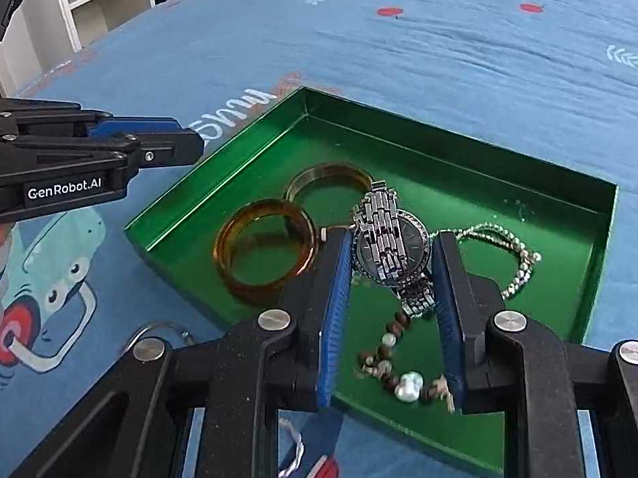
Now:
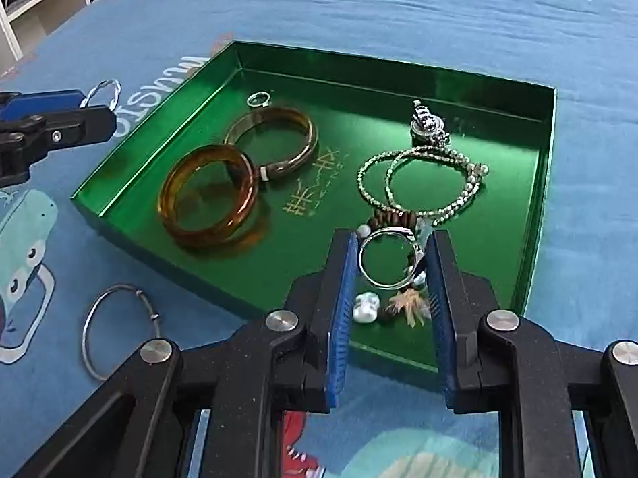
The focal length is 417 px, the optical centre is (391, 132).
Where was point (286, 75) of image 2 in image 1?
[352, 129]
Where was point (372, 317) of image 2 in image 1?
[414, 397]
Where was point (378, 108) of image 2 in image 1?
[441, 180]
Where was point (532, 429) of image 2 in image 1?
on the gripper
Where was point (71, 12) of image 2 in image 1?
[135, 11]
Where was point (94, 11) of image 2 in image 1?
[158, 16]
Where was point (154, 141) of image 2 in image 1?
[214, 180]
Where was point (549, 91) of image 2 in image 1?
[611, 186]
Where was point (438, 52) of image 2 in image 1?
[505, 124]
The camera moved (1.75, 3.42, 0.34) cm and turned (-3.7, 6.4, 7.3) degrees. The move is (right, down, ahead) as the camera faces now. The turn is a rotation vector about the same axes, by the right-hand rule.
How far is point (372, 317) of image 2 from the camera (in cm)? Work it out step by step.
Same point in image 1: (414, 397)
Lens distortion: too large to triangulate
Depth ≈ 19.5 cm
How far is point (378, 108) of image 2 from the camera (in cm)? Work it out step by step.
Same point in image 1: (441, 180)
Lens distortion: small
Without the rotation = (441, 180) rotated by (3.7, -6.4, -7.3) degrees = (398, 149)
Shift in y = 149 − 108 = 41 px
Pixels from centre = 149 − 132 = 17 px
Depth = (focal length × move down − pixels from centre × move ahead) / shift = (417 × 3.42 − 17 × 0.34) / 41 = (1426.14 − 5.78) / 41 = 1420.36 / 41 = 34.6 cm
